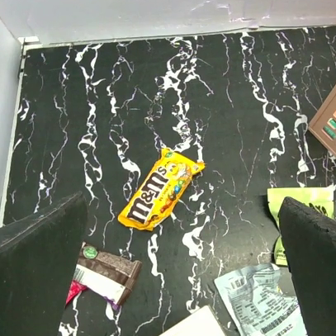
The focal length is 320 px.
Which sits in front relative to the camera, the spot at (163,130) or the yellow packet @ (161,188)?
The yellow packet @ (161,188)
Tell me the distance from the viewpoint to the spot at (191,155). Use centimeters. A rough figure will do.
47 cm
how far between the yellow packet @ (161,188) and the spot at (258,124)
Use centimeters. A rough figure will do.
18 cm
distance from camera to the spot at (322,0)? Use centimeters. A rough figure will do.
51 cm
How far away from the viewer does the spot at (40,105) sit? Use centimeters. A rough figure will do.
52 cm
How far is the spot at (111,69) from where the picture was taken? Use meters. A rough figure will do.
0.53 m
